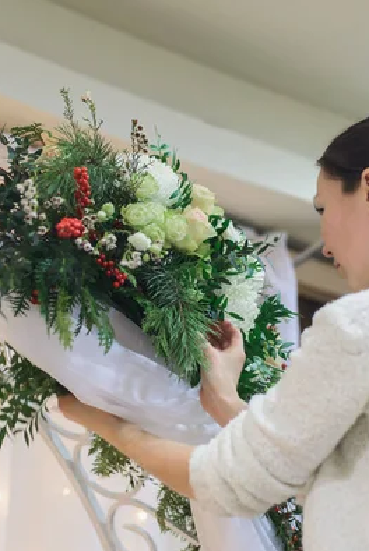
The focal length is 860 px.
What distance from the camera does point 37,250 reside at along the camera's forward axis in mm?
1162

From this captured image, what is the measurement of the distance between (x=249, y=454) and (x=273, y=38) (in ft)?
6.70

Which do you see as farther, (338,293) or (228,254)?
(338,293)

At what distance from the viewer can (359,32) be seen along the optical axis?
2.67m

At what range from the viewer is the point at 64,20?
2643 mm

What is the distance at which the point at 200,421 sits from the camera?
133 cm

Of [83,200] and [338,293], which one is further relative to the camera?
[338,293]

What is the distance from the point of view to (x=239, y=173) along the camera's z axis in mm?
2806

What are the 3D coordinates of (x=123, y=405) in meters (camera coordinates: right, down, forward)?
(-0.09, 0.19, 1.25)

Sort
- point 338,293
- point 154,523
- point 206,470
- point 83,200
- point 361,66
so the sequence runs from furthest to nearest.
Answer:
1. point 338,293
2. point 361,66
3. point 154,523
4. point 83,200
5. point 206,470

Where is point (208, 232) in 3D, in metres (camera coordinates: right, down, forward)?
(0.04, -0.07, 1.33)

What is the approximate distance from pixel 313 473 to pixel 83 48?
6.54 ft

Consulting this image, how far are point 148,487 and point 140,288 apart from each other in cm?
126

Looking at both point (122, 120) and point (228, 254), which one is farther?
point (122, 120)

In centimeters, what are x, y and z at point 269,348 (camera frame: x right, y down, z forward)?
(14, 12, 145)

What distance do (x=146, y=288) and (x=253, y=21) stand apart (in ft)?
5.25

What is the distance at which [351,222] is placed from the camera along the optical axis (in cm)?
114

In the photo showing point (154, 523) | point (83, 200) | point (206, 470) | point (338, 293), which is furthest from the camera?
point (338, 293)

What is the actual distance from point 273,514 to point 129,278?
51 cm

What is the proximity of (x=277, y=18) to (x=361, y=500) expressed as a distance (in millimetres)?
2020

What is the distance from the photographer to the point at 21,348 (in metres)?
1.23

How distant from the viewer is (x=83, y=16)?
269 centimetres

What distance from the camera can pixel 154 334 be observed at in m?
1.29
